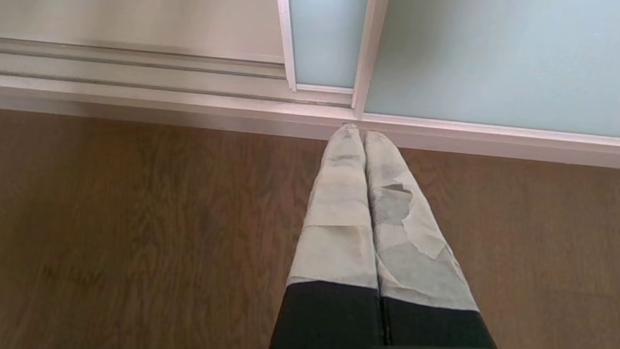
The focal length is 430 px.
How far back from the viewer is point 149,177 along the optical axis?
0.698 metres

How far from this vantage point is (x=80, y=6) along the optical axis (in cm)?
71.9

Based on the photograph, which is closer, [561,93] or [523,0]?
[523,0]

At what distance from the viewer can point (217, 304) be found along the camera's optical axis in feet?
2.089

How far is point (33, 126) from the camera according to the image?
0.727 m

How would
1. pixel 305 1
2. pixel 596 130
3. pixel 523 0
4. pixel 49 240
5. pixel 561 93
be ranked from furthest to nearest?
pixel 49 240
pixel 596 130
pixel 561 93
pixel 305 1
pixel 523 0

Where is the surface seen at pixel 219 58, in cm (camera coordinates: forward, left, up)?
(68.9, 14.6, 18.8)

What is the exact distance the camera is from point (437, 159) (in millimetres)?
709

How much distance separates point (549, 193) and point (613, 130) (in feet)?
0.460

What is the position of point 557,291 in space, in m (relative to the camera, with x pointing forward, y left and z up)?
(0.648, -0.382, -0.181)

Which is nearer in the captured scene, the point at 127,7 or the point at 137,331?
the point at 137,331

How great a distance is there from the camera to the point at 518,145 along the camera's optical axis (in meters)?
0.671

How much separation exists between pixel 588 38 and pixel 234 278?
21.58 inches

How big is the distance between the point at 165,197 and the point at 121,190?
7.3 cm

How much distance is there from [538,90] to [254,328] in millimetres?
507

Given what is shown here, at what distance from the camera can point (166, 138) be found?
2.360 ft

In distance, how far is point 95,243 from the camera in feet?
2.179

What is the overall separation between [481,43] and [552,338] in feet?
1.500

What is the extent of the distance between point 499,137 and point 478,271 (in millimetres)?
210

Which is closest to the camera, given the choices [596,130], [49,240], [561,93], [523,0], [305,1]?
[523,0]

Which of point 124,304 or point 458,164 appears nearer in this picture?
point 124,304

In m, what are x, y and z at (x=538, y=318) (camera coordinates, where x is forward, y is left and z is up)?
(0.636, -0.346, -0.218)

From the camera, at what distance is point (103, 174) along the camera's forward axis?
2.296ft
